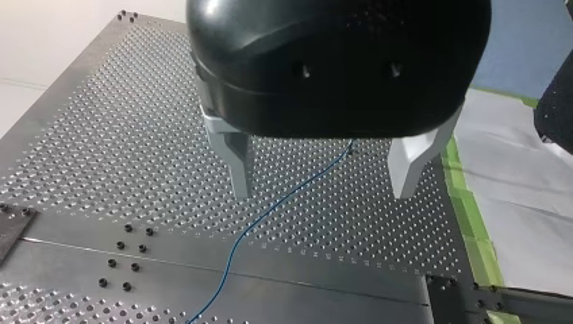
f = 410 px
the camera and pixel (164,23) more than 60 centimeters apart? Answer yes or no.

yes

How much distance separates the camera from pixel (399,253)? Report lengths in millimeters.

Around 655 millimeters.

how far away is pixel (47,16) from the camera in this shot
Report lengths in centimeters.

It's roughly 154.7 centimeters from the lens.

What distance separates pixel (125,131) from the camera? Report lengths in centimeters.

That's 74.1 centimeters.

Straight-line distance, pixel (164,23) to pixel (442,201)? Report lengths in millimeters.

804 millimeters or so.

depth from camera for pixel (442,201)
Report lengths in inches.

Roughly 29.9 inches.

